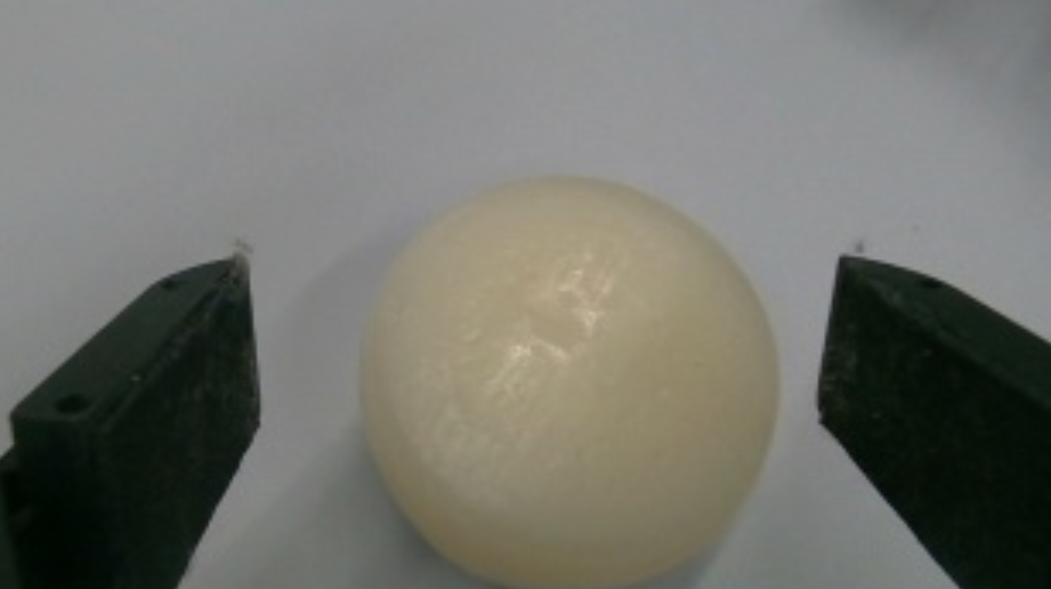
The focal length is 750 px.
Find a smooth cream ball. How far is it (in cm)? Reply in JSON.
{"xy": [570, 378], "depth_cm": 10.8}
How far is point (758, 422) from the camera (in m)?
0.11
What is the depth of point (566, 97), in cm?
18.0
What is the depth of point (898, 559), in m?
0.13
